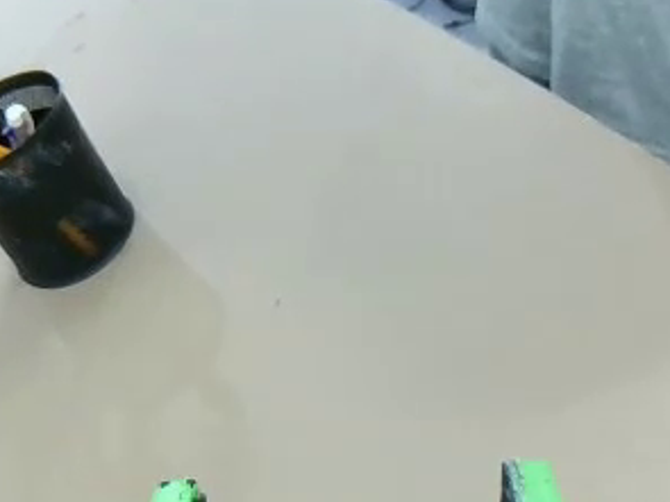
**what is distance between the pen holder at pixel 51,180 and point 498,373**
24.7 cm

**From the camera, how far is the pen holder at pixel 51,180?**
41.6 cm

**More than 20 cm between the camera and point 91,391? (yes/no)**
yes

